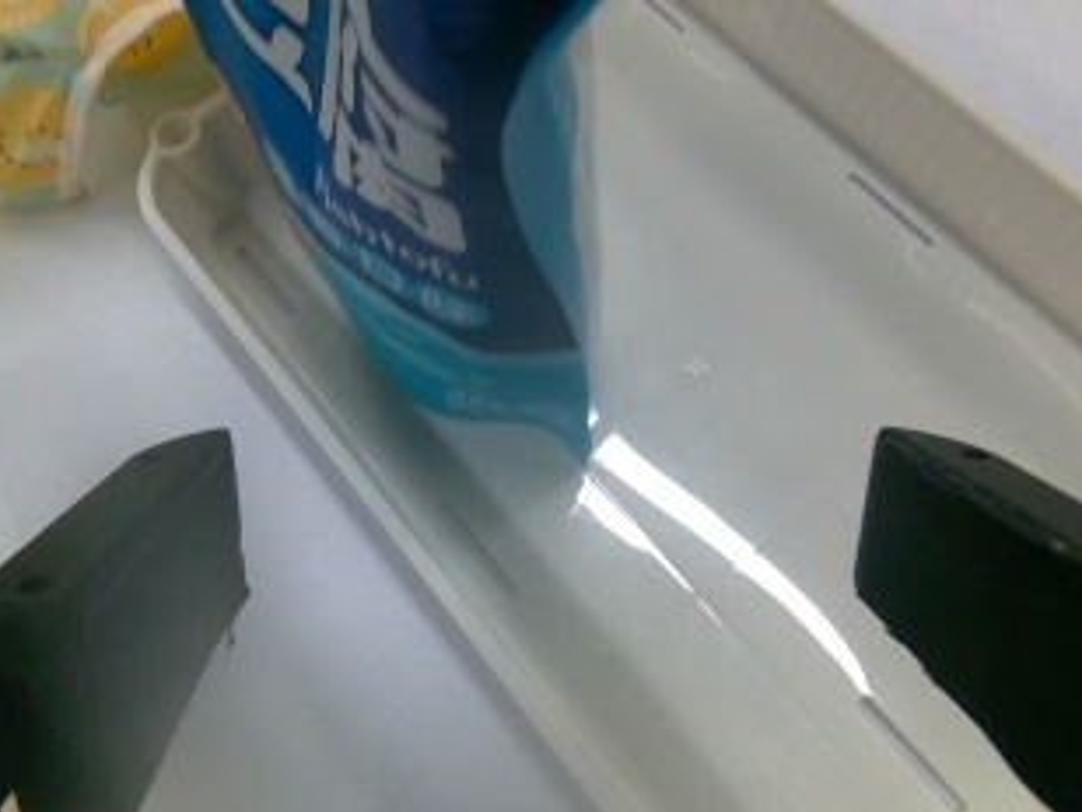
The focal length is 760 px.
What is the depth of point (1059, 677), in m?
0.07
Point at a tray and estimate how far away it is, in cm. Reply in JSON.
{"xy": [814, 323], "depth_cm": 24.0}
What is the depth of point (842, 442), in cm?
22.9
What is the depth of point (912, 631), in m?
0.09
